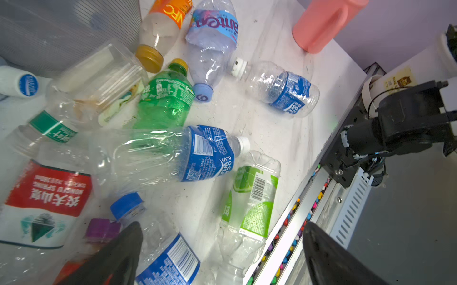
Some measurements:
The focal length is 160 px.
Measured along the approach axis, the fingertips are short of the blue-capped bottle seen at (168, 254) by 37 mm.
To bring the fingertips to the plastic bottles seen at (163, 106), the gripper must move 79 mm to the left, 29 mm up and 152 mm forward.
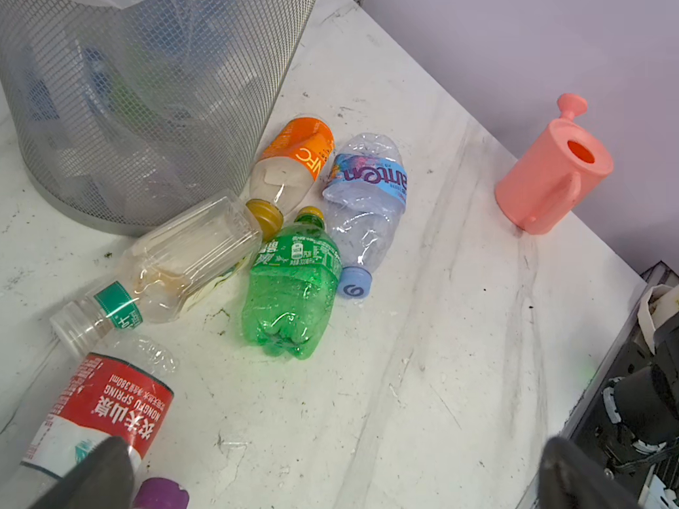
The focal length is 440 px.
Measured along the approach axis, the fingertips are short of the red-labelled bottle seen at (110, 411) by 127 mm.
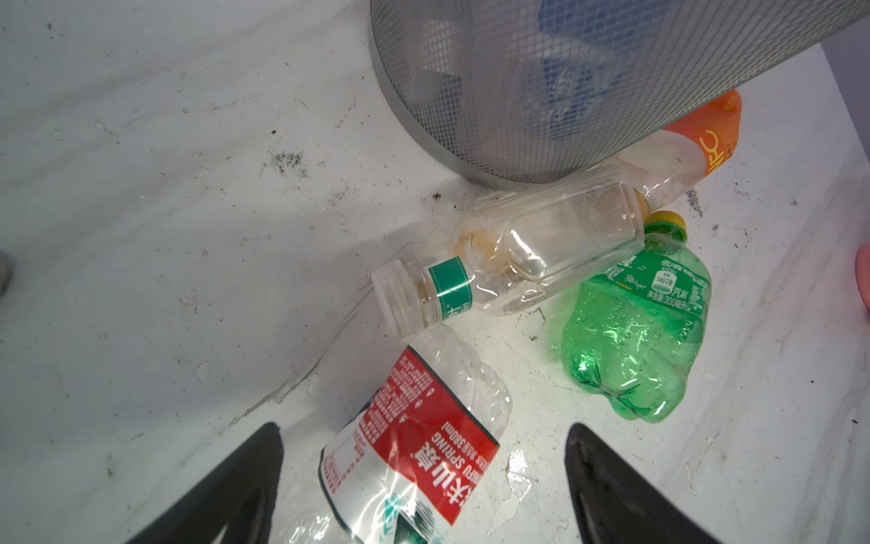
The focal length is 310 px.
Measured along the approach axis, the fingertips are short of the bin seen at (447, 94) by 132 mm.
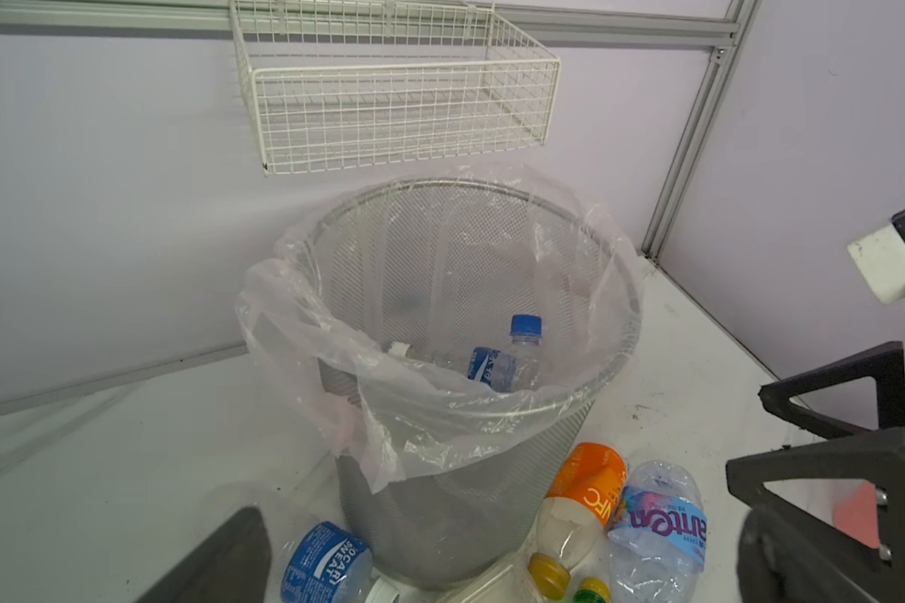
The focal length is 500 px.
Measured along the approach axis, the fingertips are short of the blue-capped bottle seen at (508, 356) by 353 mm.
